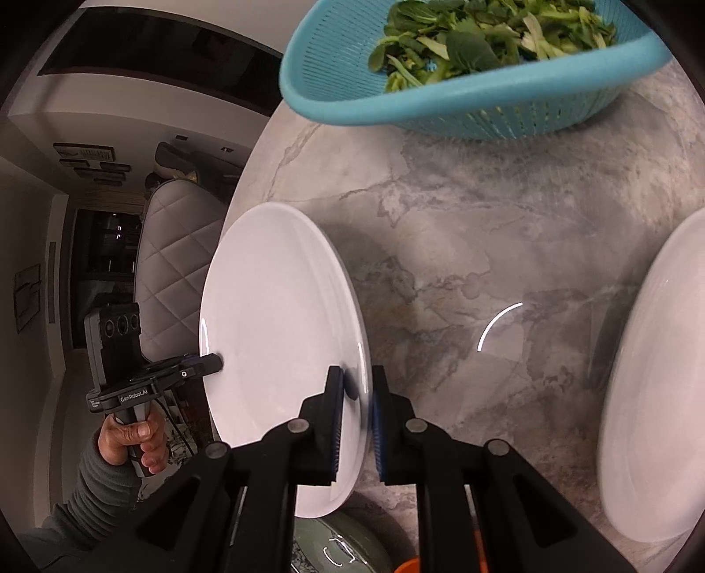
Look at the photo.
Operator: Compute the depth of the blue colander at (x=475, y=101) in camera coordinates.
[A] 2.7 cm
[B] 1.2 cm
[C] 5.8 cm
Robot: C
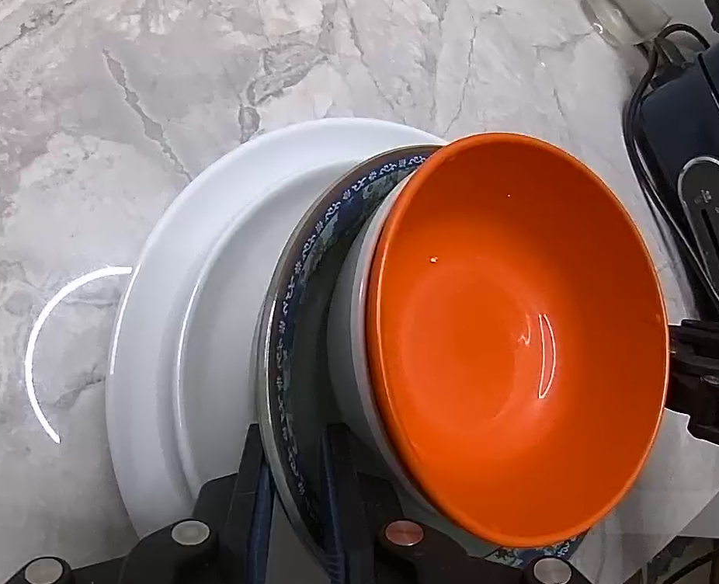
Operator: Compute the depth of the white bowl at (x=353, y=349) in camera coordinates.
[A] 5.8 cm
[B] 19.0 cm
[C] 10.5 cm
Robot: C
